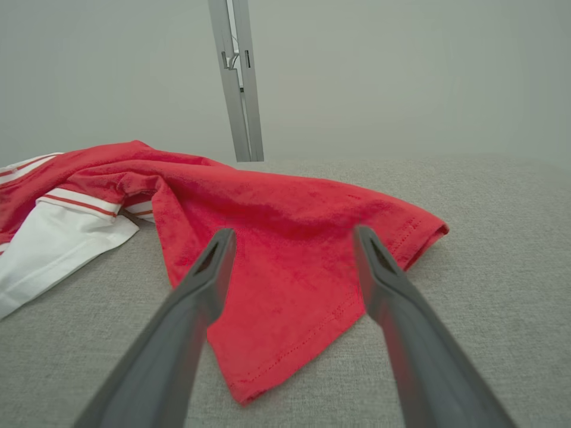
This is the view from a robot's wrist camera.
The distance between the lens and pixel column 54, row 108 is 29in.
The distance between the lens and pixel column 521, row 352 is 7in.
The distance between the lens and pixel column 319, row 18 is 24in.
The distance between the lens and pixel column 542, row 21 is 23in.
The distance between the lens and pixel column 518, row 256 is 10in.
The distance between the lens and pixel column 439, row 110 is 27in.
